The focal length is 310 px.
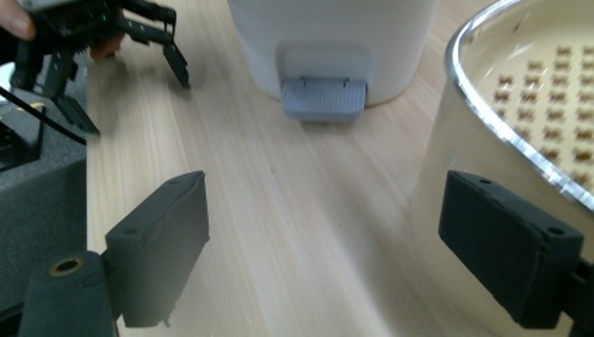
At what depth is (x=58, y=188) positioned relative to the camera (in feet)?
1.134

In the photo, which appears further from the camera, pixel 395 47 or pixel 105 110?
pixel 105 110

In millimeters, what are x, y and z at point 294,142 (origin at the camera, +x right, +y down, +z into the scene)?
(-1, -22, 261)

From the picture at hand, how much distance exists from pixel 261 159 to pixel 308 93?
67mm

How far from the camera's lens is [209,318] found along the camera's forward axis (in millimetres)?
191

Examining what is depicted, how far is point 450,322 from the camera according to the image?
178mm

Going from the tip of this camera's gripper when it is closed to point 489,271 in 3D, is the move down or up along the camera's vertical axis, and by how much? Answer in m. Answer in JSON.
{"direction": "down", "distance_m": 0.019}

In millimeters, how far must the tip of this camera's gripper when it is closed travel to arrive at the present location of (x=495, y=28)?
104

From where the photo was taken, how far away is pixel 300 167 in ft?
0.810

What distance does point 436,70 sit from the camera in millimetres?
294

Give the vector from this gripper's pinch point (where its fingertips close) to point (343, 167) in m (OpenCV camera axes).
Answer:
(0.029, -0.007, 0.131)

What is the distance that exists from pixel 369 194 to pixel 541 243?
0.548 feet

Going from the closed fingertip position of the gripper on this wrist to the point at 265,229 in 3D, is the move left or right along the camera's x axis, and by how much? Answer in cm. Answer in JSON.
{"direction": "left", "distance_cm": 3.1}

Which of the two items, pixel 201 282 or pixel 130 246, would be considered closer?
pixel 130 246

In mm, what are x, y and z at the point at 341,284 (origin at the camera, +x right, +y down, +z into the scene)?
(29, 75, 195)

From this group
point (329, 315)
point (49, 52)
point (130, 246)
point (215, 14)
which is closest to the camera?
point (130, 246)

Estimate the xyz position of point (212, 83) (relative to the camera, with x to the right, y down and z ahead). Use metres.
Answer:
(-0.087, -0.087, 0.314)

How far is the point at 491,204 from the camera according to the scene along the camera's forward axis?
0.243 ft

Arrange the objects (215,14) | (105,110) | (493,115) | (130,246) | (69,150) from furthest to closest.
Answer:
(69,150) → (215,14) → (105,110) → (493,115) → (130,246)

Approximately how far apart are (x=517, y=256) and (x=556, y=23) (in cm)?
14.1

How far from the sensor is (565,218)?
0.084 m

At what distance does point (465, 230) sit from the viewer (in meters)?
0.083

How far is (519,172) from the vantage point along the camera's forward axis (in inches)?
3.59

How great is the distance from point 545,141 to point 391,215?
11.1 cm

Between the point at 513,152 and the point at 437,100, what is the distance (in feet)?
0.660

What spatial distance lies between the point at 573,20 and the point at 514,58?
3.4 centimetres

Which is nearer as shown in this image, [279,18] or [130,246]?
[130,246]
